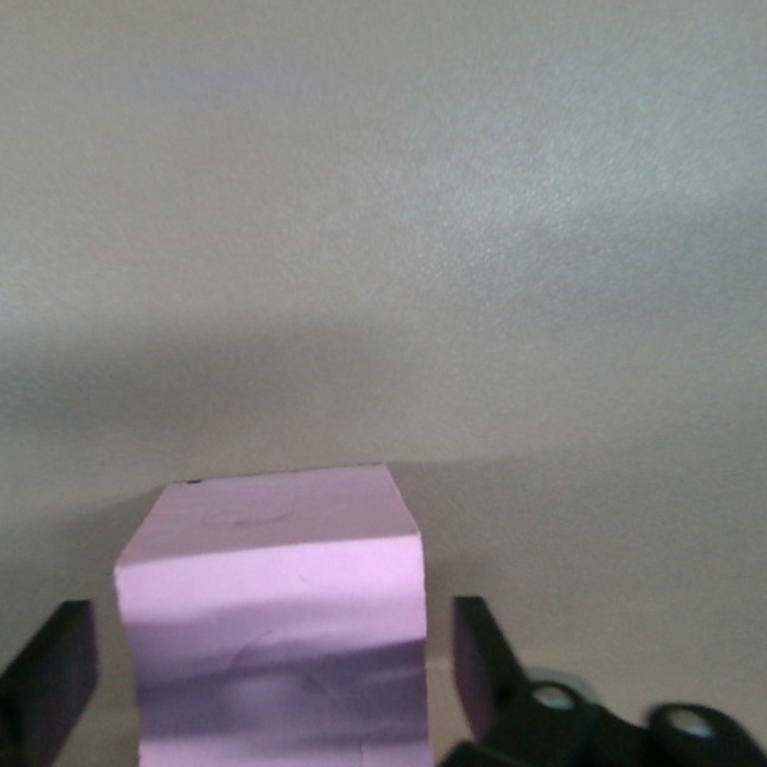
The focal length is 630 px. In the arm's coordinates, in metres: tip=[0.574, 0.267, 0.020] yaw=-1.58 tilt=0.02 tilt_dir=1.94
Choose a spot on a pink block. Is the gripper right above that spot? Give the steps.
Pink block: pixel (271, 591)
Going straight down, the gripper lands at: (274, 608)
Gap right in the picture ≈ 0.002 m
Gap up in the picture ≈ 0.023 m
Picture right, in the arm's axes = (cos(yaw), sin(yaw)) = (cos(-1.58), sin(-1.58)) = (-0.009, -1.000)
Picture up, in the arm's axes = (-sin(yaw), cos(yaw)) = (1.000, -0.009)
Move = gap right × picture right + gap up × picture up = 0.002 × (-0.009, -1.000) + 0.023 × (1.000, -0.009) = (0.023, -0.002) m
Target = tip + move = (0.574, 0.267) + (0.023, -0.002) = (0.597, 0.265) m
Distance to move = √(0.023² + (-0.002)²) = 0.023 m
Lined up (within 0.02 m)? 0.023 ≥ 0.02, so no
